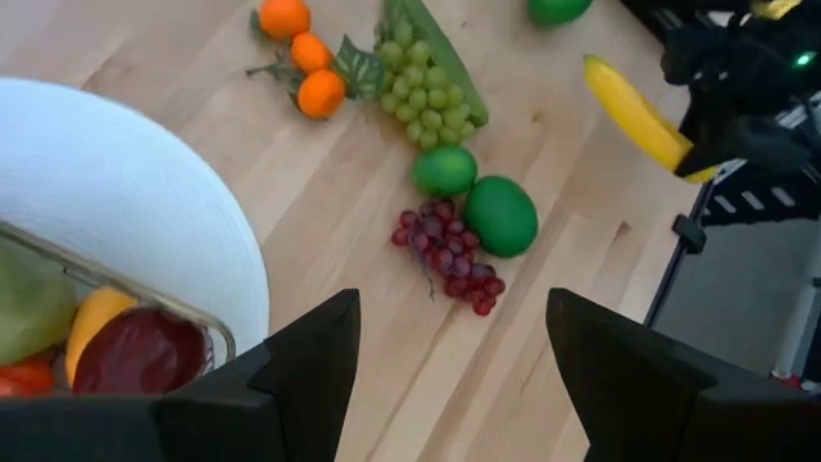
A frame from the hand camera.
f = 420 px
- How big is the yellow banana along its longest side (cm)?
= 14
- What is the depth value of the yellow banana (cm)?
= 42
